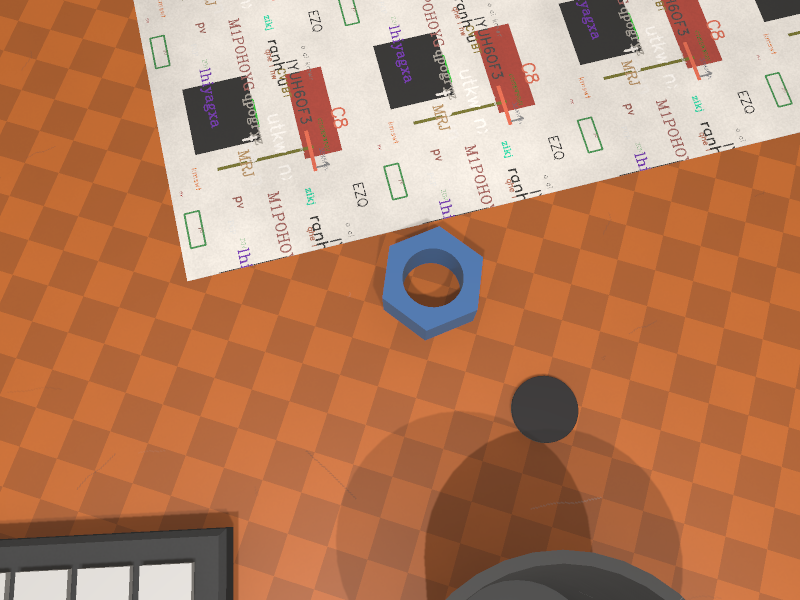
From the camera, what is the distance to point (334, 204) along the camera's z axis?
274 millimetres

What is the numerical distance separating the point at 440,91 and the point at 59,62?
0.15 m

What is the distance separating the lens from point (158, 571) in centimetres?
22.7

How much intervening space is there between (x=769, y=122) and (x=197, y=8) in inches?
8.93

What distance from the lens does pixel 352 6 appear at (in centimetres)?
29.5

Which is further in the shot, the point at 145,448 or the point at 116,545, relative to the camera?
the point at 145,448

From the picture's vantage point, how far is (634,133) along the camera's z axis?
0.28m

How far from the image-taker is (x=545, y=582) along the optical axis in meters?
0.23

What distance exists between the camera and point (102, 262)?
270mm

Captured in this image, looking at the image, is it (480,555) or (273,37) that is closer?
(480,555)

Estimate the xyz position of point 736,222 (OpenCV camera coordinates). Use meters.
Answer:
(0.124, -0.028, 0.272)

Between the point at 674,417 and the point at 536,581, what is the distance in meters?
0.07

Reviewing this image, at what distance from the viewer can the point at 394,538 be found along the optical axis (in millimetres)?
245

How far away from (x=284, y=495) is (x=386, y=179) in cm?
11.9

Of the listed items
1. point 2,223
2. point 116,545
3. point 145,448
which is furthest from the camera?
point 2,223

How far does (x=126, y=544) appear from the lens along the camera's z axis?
0.23 metres

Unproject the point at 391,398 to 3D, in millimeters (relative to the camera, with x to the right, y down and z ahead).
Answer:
(-3, 34, 257)

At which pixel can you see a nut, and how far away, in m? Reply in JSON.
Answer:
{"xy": [441, 254], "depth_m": 0.257}
